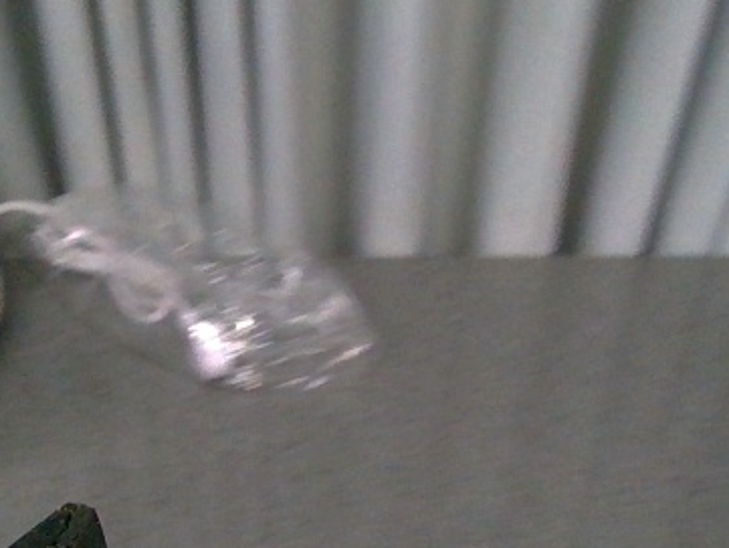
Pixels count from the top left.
<question>quick q: the spot at pixel (681, 397) farther from cam than the spot at pixel (572, 209)?</question>
<answer>no</answer>
<question>quick q: the spot at pixel (47, 108) farther from cam than the spot at pixel (132, 472)?</question>
<answer>yes</answer>
<question>i need the depth for the spot at pixel (106, 231)</question>
<answer>roughly 53.7 cm</answer>
<question>Estimate the distance from the camera to the spot at pixel (362, 356).</question>
<answer>roughly 49.2 cm</answer>
<question>Quick one: depth of the spot at pixel (659, 3)?</question>
<answer>roughly 54.1 cm</answer>
